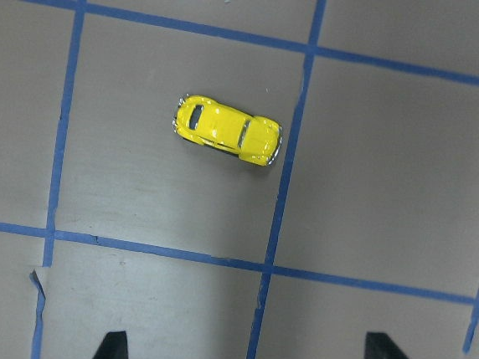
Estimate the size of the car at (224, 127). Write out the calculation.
Physical span ~ 12.5 cm
Opposite edges: (177, 111), (279, 147)
Span in the image = sqrt((279 - 177)**2 + (147 - 111)**2) = 108 px
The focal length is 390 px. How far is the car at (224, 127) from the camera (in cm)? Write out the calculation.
Distance from the camera = focal length * physical span / span in the image = 390 * 12.5 / 108 = 45.1 cm
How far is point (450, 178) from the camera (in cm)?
47.3
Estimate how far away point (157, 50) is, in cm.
45.9
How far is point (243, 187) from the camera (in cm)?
48.0
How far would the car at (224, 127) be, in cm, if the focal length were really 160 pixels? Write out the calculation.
Distance from the camera = focal length * physical span / span in the image = 160 * 12.5 / 108 = 18.5 cm
